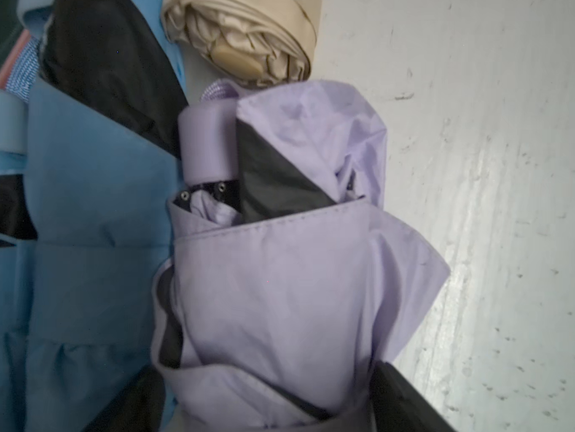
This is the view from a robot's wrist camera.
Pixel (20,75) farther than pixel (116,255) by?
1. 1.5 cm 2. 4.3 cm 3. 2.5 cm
2
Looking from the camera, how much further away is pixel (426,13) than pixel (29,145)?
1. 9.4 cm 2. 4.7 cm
2
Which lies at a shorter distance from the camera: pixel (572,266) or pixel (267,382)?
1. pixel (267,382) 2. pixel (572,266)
1
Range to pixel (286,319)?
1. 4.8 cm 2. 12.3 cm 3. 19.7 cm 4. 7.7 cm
4
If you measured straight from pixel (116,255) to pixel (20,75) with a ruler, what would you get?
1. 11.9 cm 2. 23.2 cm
1
